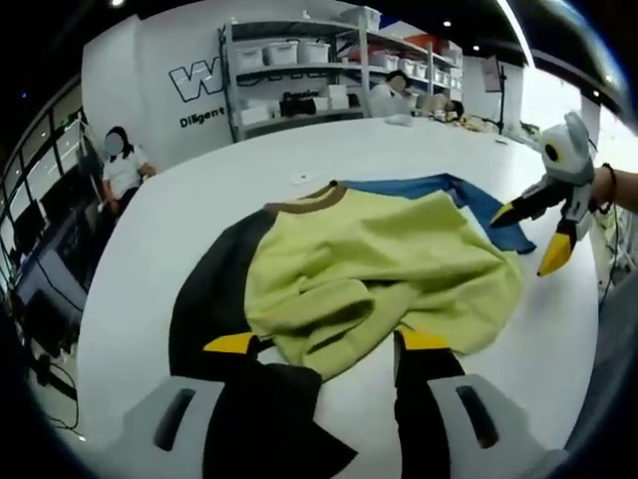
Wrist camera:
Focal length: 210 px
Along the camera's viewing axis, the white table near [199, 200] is 14.9 inches out.
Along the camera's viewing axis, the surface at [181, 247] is 10.2 inches out.
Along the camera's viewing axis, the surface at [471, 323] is 5.6 inches out.
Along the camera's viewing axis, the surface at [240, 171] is 18.8 inches out.
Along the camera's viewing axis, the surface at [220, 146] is 80.7 inches out.
